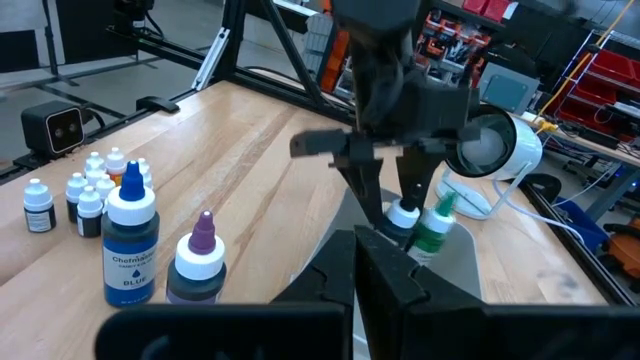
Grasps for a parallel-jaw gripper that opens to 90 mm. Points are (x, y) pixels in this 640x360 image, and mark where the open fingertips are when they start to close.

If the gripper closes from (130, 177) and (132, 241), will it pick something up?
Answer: Yes

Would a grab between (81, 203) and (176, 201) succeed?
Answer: Yes

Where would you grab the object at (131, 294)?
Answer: [[72, 207], [182, 204]]

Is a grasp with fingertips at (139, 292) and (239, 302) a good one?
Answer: No

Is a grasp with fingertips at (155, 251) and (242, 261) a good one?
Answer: Yes

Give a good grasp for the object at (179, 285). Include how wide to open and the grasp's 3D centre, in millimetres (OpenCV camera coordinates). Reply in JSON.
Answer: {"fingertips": [[193, 222], [203, 302]], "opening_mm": 63, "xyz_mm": [-73, 45, 193]}

